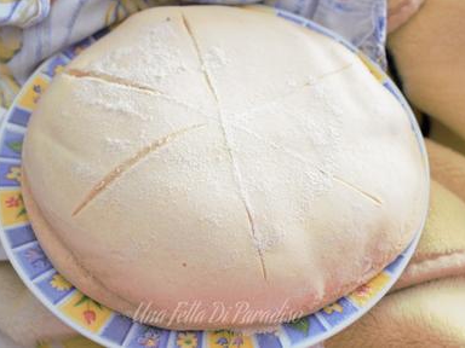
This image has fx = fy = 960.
Q1. What's the z-distance of the round bread dough from the camera? A rough figure will do.
A1. 54 cm

Q2. Looking at the round bread dough, how wide is it? A rough figure will do.
A2. 23 cm

